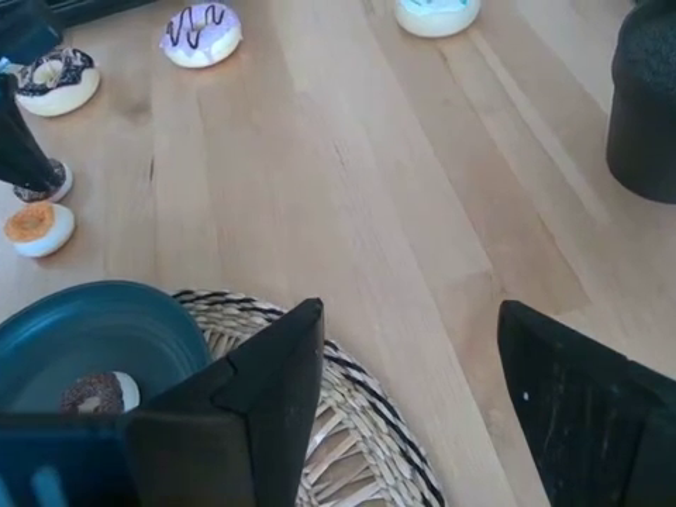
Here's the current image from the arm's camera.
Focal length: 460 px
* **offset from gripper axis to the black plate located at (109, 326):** 19.2 cm to the left and 10.0 cm down
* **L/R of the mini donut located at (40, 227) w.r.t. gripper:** Left
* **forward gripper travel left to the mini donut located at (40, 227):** 25.7 cm
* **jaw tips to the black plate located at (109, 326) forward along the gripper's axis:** 17.8 cm
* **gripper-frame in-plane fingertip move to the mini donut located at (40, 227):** 28.3 cm to the left and 5.4 cm down
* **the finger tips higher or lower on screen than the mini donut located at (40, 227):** Lower
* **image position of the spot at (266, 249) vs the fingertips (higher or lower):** Higher
